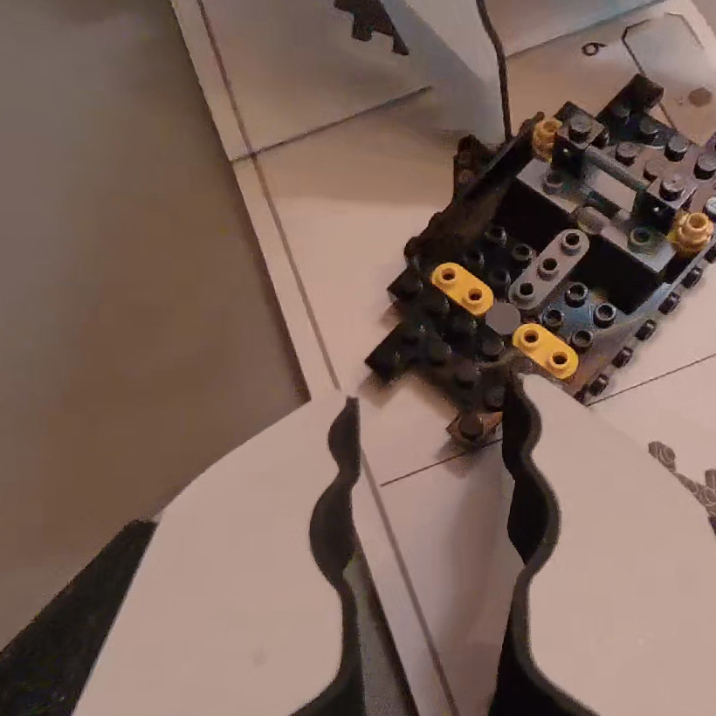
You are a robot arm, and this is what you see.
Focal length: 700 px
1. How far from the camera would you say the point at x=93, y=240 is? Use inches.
Close to 7.9 in.
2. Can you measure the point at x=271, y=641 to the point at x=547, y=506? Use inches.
Estimated: 1.6 in.
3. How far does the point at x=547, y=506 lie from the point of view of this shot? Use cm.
Somewhere near 9.1 cm.
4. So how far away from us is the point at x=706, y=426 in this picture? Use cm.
About 14.3 cm.
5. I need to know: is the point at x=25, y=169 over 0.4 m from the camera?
nope
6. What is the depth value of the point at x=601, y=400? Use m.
The camera is 0.150 m from the point at x=601, y=400.
